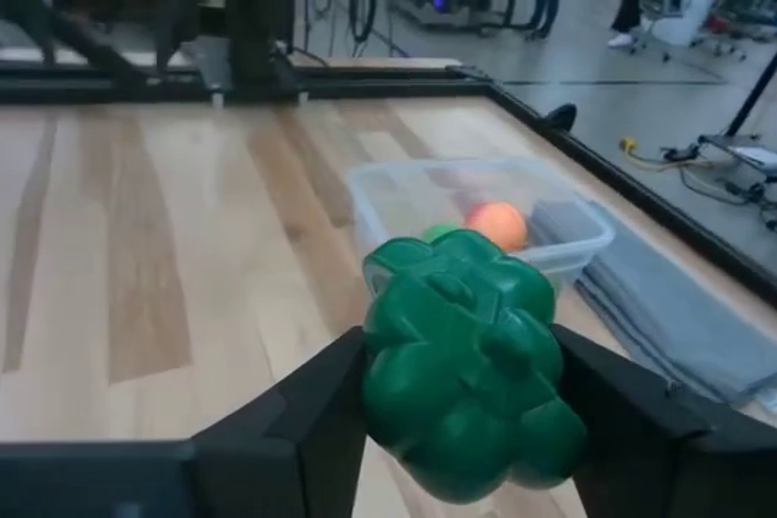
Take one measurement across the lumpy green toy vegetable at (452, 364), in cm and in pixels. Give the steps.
Physical size: about 3.7 cm
Opposite edges: (363, 381), (558, 344)
Size in the image = sqrt((558 - 363)^2 + (381 - 344)^2) = 198 px
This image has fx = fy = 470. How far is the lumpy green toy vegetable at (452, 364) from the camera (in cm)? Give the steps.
Depth = focal length * physical size / size in the image = 470 * 3.7 / 198 = 8.8 cm
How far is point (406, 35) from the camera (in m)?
4.10
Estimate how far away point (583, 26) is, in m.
5.28
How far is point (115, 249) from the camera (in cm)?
35.5
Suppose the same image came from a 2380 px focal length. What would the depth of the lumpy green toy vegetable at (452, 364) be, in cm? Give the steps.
Depth = focal length * physical size / size in the image = 2380 * 3.7 / 198 = 44.5 cm
